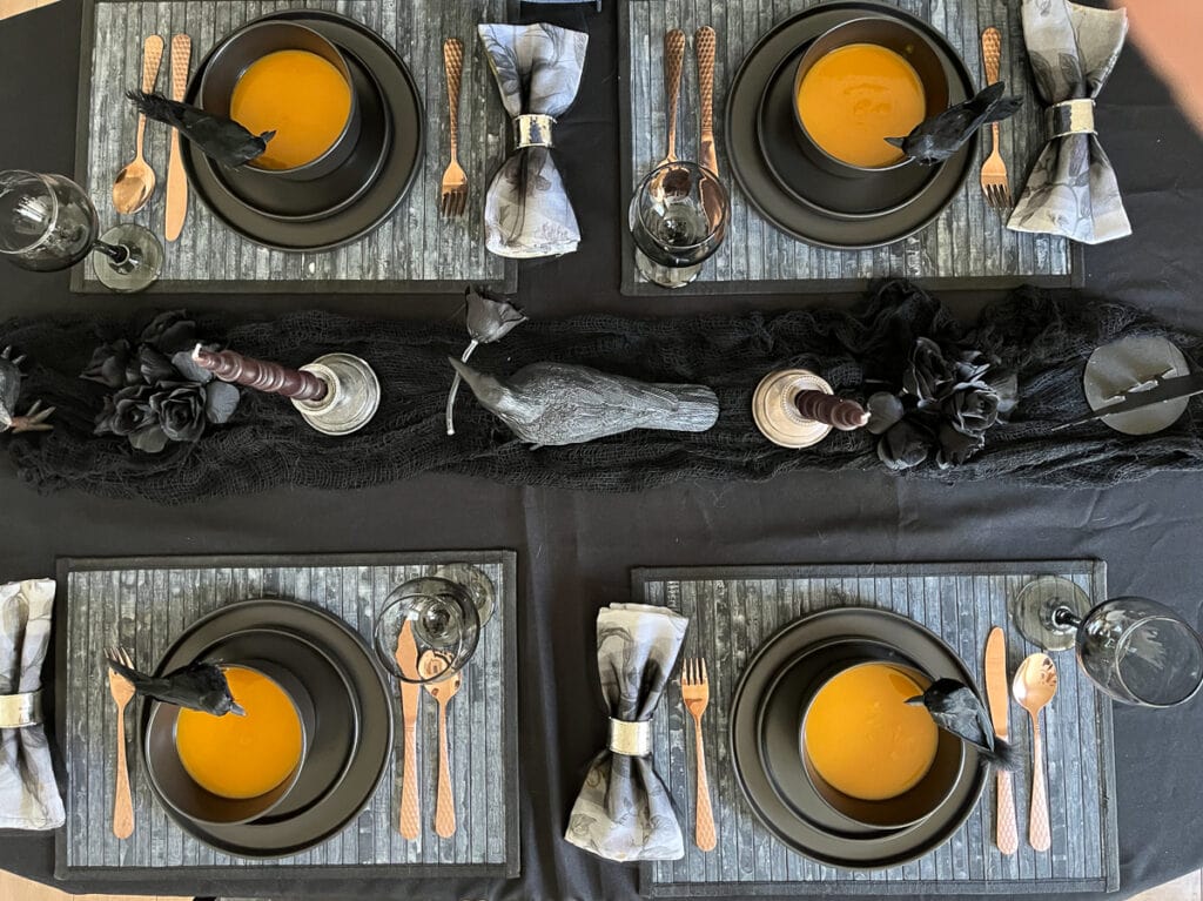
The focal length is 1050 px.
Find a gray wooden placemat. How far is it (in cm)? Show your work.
Location: (953, 618)
Endpoints: (667, 694), (1111, 773)
Span in pixels = √((1111 − 667)² + (773 − 694)²) = 451 px
True span ≈ 45.1 cm
Depth = focal length × true span / span in pixels = 1050 × 45.1 / 451 = 105.0 cm
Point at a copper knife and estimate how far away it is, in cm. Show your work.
Location: (1000, 732)
Endpoints: (995, 626), (1007, 852)
Span in pixels = √((1007 − 995)² + (852 − 626)²) = 226 px
True span ≈ 22.6 cm
Depth = focal length × true span / span in pixels = 1050 × 22.6 / 226 = 105.0 cm
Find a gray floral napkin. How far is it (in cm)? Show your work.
Location: (627, 780)
Endpoints: (622, 859), (639, 604)
Span in pixels = √((639 − 622)² + (859 − 604)²) = 256 px
True span ≈ 24.8 cm
Depth = focal length × true span / span in pixels = 1050 × 24.8 / 256 = 101.7 cm
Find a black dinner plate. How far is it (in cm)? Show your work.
Location: (361, 754)
Endpoints: (287, 600), (310, 846)
Span in pixels = √((310 − 287)² + (846 − 600)²) = 247 px
True span ≈ 24.6 cm
Depth = focal length × true span / span in pixels = 1050 × 24.6 / 247 = 104.6 cm
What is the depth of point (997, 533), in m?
1.06
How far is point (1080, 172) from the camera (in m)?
1.05
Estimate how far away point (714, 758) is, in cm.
104.7
